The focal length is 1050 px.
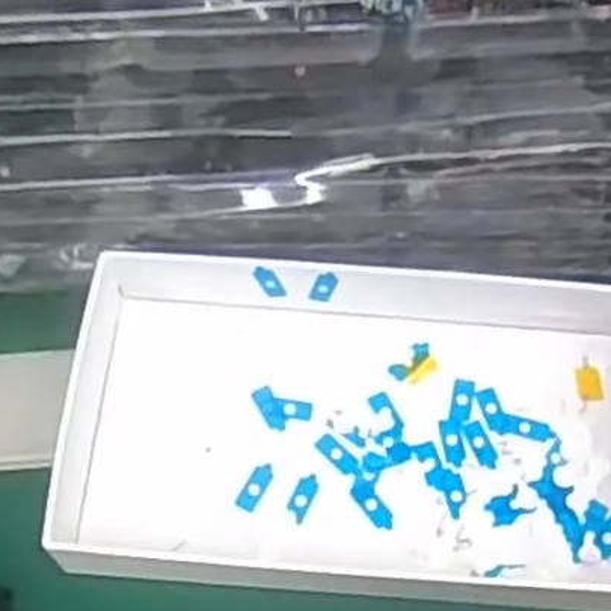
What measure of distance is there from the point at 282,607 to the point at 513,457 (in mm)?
86

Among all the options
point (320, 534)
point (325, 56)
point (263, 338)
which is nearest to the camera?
point (325, 56)

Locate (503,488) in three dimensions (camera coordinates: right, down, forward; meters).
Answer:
(0.061, 0.056, 0.319)

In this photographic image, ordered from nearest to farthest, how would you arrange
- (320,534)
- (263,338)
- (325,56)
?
(325,56), (320,534), (263,338)

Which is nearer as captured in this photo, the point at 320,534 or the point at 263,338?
the point at 320,534

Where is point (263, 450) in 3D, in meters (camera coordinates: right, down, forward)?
(-0.013, 0.046, 0.328)

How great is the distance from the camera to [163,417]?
33.3 cm

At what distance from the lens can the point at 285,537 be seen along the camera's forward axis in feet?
1.025

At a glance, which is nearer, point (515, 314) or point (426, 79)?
point (426, 79)

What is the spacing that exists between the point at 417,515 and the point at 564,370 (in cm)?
7.0

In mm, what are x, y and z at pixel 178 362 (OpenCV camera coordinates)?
(-41, 19, 344)

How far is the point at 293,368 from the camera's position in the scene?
0.343 metres

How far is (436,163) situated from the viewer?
0.330 meters

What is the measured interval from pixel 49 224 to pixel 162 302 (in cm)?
4.3

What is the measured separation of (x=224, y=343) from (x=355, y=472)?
6.3 cm

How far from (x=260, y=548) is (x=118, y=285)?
101 millimetres

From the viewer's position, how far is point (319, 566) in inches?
12.11

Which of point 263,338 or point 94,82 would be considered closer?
point 94,82

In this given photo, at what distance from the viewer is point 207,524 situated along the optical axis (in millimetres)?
315

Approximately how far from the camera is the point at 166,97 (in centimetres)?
30.6

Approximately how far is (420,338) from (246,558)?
0.093 m

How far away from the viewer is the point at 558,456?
0.323 metres

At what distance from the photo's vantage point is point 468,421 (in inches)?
13.05
